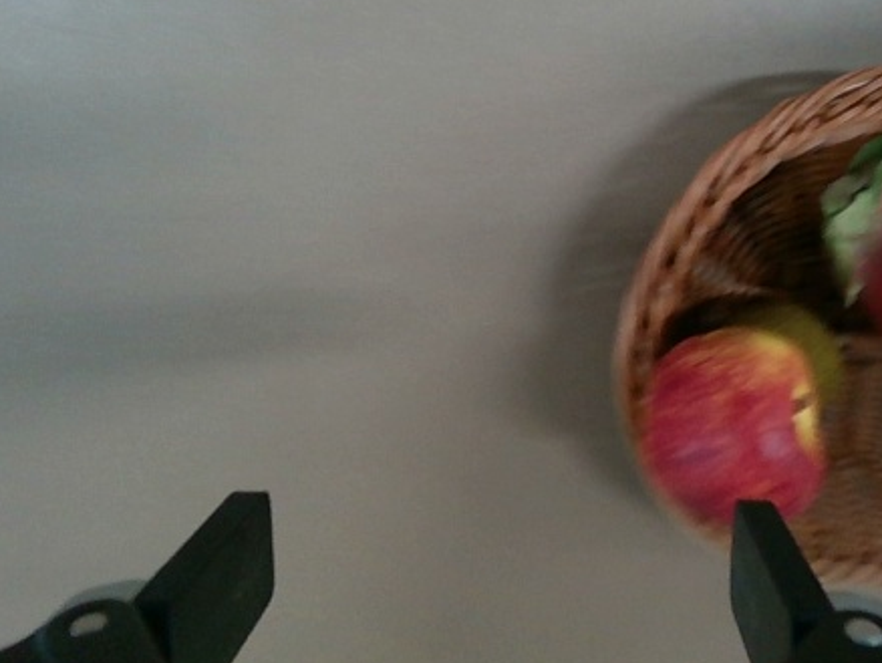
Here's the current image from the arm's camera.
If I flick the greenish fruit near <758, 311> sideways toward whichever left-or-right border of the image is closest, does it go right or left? right
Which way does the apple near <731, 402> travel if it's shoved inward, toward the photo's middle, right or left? left
